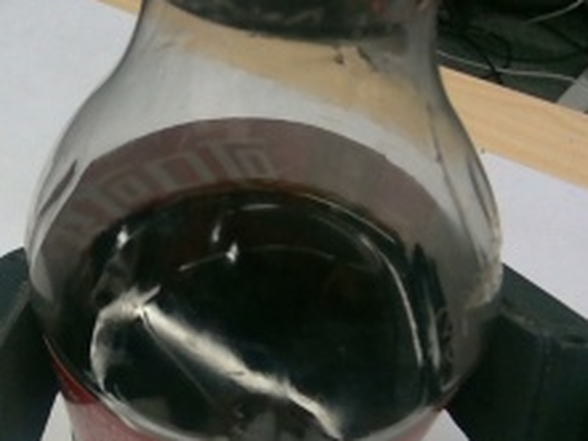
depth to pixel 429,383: 0.072m.
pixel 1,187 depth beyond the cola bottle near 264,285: 0.219m.
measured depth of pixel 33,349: 0.076m.
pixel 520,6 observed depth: 1.643m.
